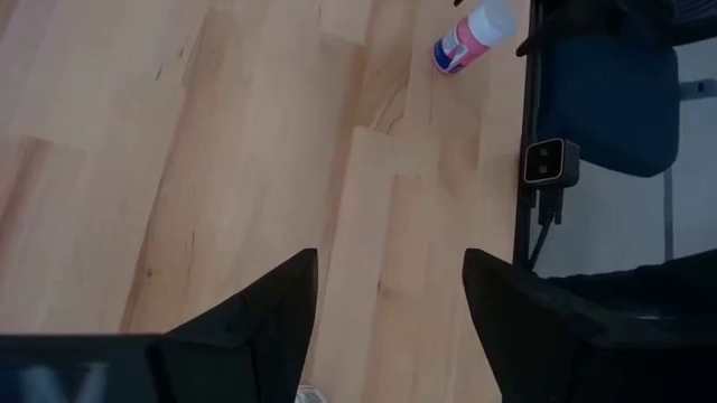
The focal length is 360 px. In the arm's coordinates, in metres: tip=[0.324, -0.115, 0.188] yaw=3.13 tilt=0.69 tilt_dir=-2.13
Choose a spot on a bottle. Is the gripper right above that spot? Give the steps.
Bottle: pixel (486, 27)
Going straight down, the gripper lands at: (276, 280)
Offset right in the picture: about 0.148 m
Offset up in the picture: about 0.209 m
Picture right, in the arm's axes = (cos(yaw), sin(yaw)) = (cos(3.13), sin(3.13)) = (-1.000, 0.012)
Picture up, in the arm's axes = (-sin(yaw), cos(yaw)) = (-0.012, -1.000)
Move = offset right * picture right + offset up * picture up = 0.148 * (-1.000, 0.012) + 0.209 * (-0.012, -1.000) = (-0.151, -0.207) m
New position = tip + move = (0.324, -0.115) + (-0.151, -0.207) = (0.173, -0.322) m
Distance to move = sqrt((-0.151)^2 + (-0.207)^2) = 0.256 m
Lined up (within 0.02 m)? 0.256 >= 0.02, so no
